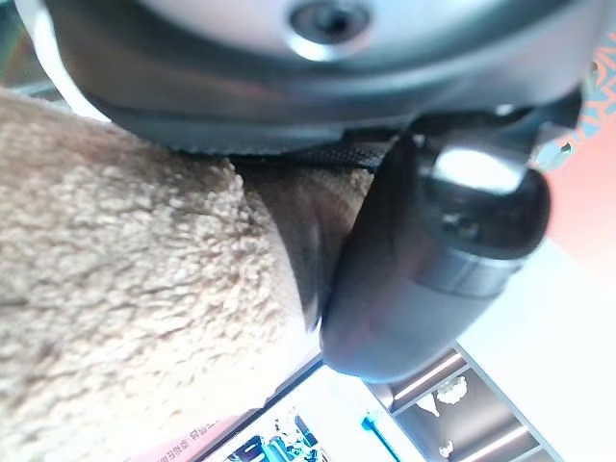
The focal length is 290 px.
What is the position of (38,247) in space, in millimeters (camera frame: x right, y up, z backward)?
(-56, -1, -57)

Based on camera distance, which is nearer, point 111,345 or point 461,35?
point 461,35

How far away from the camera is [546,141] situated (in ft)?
0.199

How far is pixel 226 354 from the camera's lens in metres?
0.072

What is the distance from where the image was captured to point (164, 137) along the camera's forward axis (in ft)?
0.210

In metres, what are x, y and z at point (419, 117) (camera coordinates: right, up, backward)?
(0.019, 0.024, -0.056)

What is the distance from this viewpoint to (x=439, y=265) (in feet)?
0.181

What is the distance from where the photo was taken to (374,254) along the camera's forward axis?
0.066 metres

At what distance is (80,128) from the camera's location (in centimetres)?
6.7

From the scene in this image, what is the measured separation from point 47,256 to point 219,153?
40 mm

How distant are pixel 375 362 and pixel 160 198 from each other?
68 millimetres

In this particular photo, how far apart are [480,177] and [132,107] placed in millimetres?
71

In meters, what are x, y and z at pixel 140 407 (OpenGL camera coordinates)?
(-0.041, -0.037, -0.066)

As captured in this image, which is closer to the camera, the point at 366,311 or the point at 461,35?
the point at 461,35

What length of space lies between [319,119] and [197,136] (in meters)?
0.027

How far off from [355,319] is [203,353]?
0.038 m

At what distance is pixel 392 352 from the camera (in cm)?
7.4

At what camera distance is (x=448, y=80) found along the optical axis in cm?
4.9

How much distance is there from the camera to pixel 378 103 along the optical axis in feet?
0.177

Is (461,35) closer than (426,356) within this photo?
Yes

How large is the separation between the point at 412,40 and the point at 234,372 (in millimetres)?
79
